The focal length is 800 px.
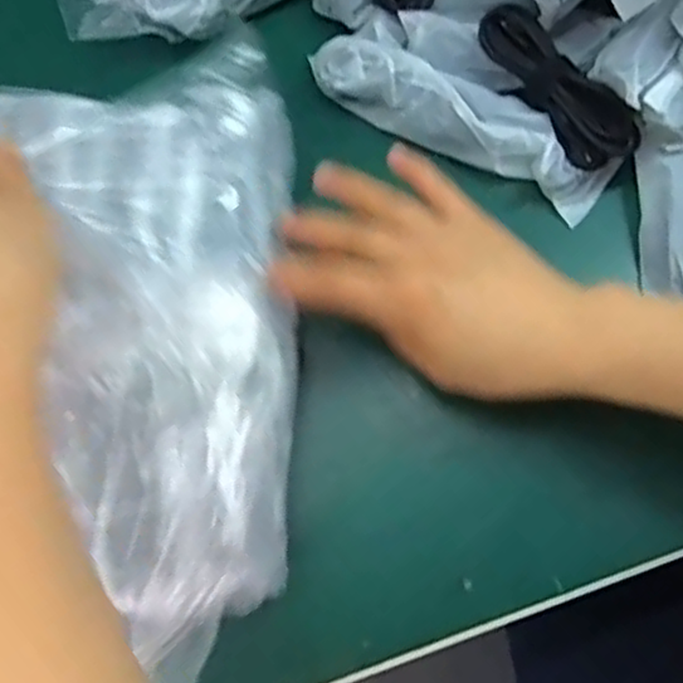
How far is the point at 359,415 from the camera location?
17.00 inches

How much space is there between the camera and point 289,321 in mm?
419

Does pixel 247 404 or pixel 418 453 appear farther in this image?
pixel 418 453

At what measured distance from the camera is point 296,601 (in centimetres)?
40.4

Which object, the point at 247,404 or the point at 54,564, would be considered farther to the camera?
the point at 247,404

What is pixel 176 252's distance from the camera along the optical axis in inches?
15.63

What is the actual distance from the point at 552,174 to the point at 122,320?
233 millimetres

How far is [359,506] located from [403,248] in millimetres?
138

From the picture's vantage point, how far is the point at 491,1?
1.487 ft

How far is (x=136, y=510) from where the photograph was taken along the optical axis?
1.183 ft

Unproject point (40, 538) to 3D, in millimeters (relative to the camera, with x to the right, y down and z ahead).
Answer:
(-99, 65, 280)

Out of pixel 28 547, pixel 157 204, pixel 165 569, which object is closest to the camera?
pixel 28 547

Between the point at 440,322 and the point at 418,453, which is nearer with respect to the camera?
the point at 440,322

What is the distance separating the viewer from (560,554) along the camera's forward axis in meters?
0.394

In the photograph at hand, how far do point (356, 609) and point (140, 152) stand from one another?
9.88 inches

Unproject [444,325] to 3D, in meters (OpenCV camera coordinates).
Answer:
(0.047, -0.007, 0.362)

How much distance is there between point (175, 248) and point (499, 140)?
0.595ft

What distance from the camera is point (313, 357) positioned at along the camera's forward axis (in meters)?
0.441

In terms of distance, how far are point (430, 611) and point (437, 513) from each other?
4.8cm

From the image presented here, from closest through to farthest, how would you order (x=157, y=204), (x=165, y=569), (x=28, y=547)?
1. (x=28, y=547)
2. (x=165, y=569)
3. (x=157, y=204)

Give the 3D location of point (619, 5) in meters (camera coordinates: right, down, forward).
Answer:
(0.145, -0.176, 0.399)

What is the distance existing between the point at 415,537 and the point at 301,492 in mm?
65

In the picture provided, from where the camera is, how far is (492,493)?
0.409m
